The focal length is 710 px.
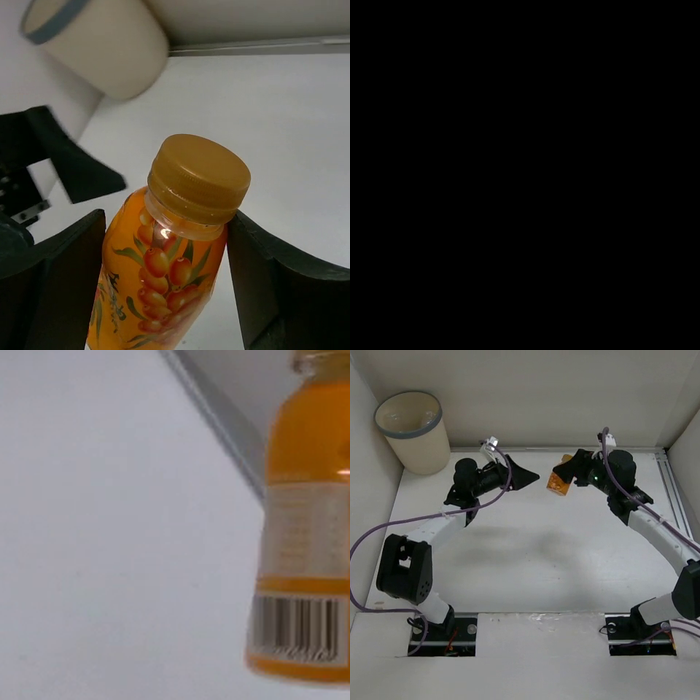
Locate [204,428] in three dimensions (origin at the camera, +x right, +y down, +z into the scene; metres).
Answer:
(0.031, -0.097, 0.739)

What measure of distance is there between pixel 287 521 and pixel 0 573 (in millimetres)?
297

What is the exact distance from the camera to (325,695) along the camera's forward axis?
65.7cm

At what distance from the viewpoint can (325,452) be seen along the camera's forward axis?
0.201 metres

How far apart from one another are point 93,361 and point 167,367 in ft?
0.378

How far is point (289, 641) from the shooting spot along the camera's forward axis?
0.653 feet

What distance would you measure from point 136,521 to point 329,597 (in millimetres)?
399

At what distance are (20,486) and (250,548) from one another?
25.9 cm

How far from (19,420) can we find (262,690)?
0.293m

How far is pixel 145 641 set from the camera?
1.716ft

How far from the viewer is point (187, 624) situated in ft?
1.858

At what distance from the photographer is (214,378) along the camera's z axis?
0.822m

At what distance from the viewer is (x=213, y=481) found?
70.1cm

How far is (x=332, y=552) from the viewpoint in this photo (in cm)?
19.5

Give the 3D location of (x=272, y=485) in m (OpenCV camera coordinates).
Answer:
(0.030, -0.012, 0.214)

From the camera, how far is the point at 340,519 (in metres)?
0.196

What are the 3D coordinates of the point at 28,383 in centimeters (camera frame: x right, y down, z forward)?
(-11.4, -10.9, 57.4)

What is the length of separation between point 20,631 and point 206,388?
442 millimetres
